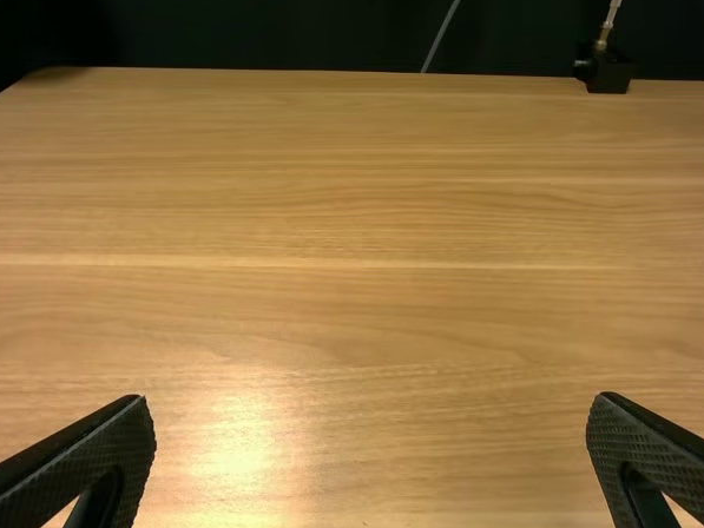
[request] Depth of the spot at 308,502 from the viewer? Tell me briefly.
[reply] The spot at 308,502 is at a depth of 199 mm.
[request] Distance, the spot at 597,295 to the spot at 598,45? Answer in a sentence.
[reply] Taking depth into account, the spot at 597,295 and the spot at 598,45 are 403 mm apart.
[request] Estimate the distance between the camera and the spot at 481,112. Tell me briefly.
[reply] The spot at 481,112 is at a depth of 488 mm.
